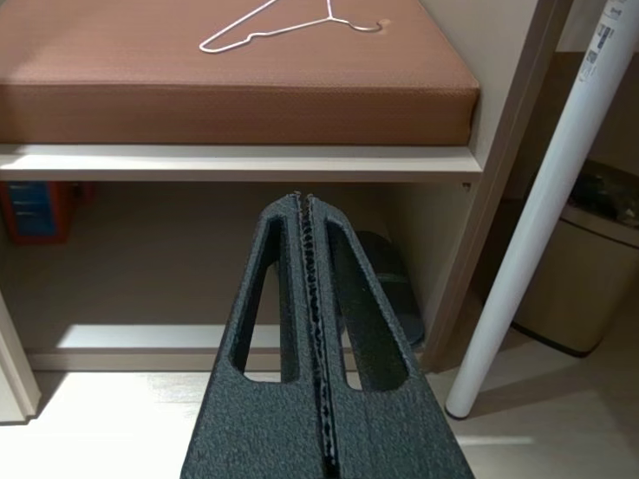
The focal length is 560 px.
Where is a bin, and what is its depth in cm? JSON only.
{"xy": [620, 210], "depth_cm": 81.6}
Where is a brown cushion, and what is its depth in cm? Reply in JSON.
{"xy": [84, 70], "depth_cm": 68.8}
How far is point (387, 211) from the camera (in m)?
1.129
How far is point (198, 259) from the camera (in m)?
1.084
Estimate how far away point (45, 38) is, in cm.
75.5
